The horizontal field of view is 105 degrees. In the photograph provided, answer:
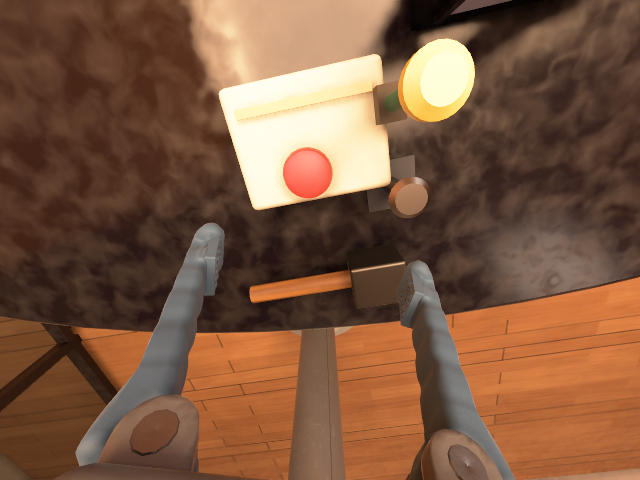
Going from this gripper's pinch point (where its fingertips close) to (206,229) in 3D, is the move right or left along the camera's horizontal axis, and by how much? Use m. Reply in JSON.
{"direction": "left", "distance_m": 0.066}

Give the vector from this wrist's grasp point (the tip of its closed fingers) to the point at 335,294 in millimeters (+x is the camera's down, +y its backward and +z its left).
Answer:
(81, -263, -31)

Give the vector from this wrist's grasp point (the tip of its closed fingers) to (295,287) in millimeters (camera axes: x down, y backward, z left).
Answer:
(58, -209, 35)

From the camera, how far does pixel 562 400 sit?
172.4cm

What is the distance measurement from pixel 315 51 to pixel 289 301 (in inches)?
14.65

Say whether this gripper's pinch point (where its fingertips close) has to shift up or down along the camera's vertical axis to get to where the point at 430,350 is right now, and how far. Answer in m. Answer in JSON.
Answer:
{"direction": "down", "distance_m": 0.032}

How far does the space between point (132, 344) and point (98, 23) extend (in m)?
1.76

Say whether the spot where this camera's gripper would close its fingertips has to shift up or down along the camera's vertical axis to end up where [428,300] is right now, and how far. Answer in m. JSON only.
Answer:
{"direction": "down", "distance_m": 0.018}

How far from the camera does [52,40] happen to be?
296 millimetres

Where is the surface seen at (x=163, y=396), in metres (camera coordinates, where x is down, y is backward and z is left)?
(0.040, -0.063, 0.040)

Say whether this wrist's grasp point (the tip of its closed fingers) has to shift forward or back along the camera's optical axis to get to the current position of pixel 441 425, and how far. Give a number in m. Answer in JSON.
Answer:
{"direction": "back", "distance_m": 0.097}

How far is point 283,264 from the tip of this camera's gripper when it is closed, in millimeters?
248

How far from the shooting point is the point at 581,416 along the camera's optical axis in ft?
5.88

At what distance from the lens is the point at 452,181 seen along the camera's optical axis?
1.188 ft

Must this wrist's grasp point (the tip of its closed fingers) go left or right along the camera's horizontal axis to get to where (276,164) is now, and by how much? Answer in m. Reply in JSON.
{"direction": "left", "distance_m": 0.048}

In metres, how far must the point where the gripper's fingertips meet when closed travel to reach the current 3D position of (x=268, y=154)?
0.17

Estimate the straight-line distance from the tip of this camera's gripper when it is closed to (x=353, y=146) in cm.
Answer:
17.2

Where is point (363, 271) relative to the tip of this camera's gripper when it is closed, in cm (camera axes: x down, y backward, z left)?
(2.9, -17.0, -6.4)

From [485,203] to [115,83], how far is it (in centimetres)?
53.3

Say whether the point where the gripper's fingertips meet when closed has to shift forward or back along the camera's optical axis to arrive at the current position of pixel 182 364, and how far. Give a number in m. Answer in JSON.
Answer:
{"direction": "back", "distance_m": 0.094}
